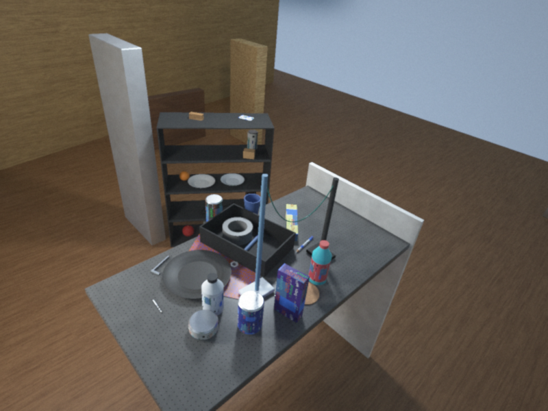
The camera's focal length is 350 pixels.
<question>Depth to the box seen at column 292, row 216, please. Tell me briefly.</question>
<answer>That's 1.5m.</answer>
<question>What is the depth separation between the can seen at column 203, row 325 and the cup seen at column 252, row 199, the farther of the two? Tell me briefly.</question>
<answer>Close to 0.5m.</answer>
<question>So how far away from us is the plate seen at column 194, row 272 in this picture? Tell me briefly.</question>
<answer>It's roughly 1.2m from the lens.</answer>
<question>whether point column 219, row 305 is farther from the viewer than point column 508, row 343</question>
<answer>no</answer>
